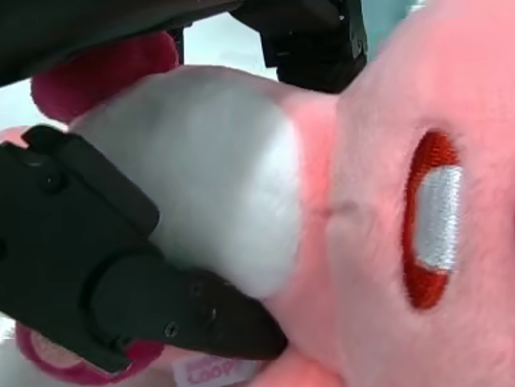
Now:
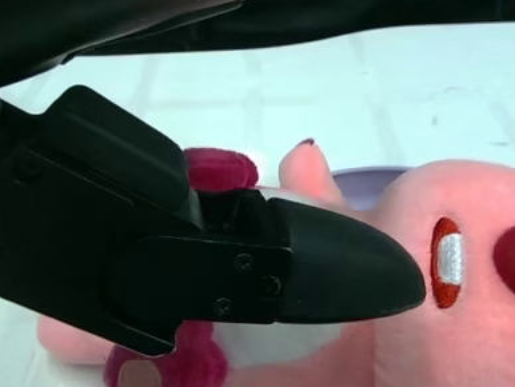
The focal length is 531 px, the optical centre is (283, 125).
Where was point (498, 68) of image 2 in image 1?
out of view
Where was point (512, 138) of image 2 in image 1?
out of view
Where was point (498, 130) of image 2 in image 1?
out of view
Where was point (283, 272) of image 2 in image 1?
moved
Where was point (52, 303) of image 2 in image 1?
on the gripper
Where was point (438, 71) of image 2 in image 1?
out of view
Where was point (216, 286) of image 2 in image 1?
on the gripper
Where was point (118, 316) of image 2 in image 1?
on the gripper
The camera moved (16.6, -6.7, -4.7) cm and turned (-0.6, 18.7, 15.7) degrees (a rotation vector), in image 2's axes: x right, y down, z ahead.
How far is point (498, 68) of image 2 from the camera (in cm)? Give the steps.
Same point in image 1: out of view, so can't triangulate
Depth ≈ 43.3 cm
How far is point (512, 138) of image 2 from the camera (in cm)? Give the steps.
Same point in image 1: out of view, so can't triangulate
Depth ≈ 35.8 cm
